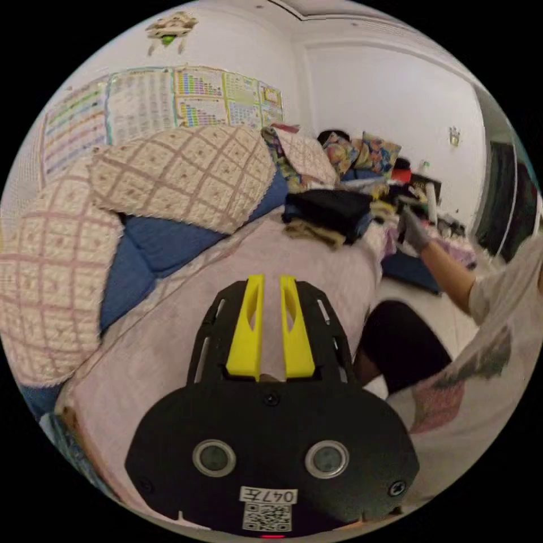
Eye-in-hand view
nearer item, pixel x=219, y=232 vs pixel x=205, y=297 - pixel x=205, y=297
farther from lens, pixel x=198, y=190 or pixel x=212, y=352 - pixel x=198, y=190
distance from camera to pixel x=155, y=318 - 0.447 m
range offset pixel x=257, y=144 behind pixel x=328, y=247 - 0.165 m
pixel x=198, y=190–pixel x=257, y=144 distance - 0.598 m
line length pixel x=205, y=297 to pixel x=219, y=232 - 0.356 m
